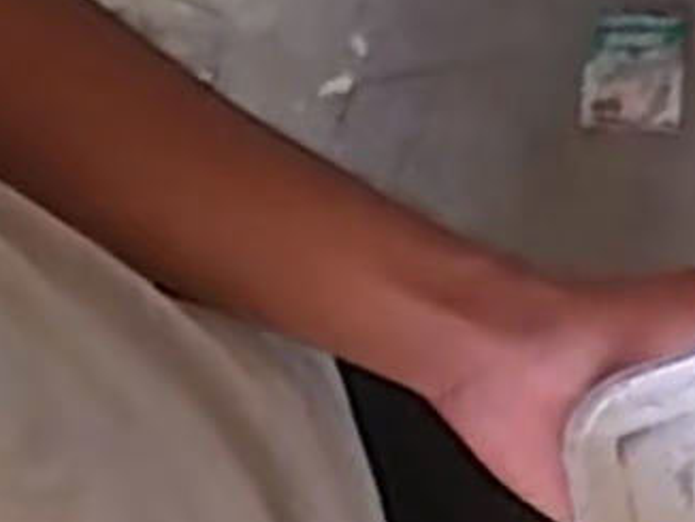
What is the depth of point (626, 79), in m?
1.66
